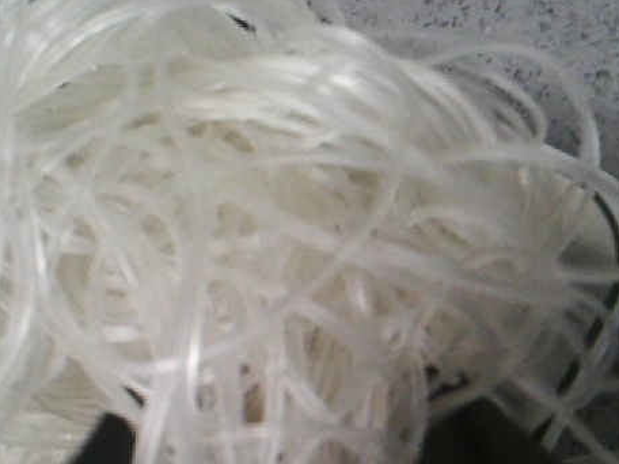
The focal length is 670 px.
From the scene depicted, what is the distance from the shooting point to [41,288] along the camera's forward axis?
106mm

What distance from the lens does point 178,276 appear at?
0.102 m

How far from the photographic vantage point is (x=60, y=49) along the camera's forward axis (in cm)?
11.9

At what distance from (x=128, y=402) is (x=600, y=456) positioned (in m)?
0.121

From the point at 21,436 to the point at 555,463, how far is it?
84 millimetres

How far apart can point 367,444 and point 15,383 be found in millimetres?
59

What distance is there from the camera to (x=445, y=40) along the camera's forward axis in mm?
186

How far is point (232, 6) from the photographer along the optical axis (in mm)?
140

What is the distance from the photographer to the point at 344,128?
0.384ft

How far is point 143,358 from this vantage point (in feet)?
0.333

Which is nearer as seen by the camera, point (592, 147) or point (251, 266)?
point (251, 266)

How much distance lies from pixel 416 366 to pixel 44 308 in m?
0.060

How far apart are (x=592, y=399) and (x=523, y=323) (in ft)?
0.187

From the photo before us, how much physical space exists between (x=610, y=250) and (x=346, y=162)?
0.294 ft

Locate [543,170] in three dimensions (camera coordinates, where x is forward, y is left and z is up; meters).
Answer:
(0.164, -0.056, 0.015)

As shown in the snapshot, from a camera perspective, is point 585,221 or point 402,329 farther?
point 585,221

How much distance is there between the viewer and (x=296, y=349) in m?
0.099

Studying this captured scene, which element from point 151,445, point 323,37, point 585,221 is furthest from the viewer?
point 585,221

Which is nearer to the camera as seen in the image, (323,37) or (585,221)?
(323,37)

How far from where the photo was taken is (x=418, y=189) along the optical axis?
0.392 ft

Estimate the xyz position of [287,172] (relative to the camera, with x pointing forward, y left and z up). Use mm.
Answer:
(112, 4, 10)

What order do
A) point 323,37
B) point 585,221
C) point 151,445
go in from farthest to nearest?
point 585,221 > point 323,37 > point 151,445

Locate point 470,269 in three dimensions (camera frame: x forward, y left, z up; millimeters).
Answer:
(118, -28, -7)
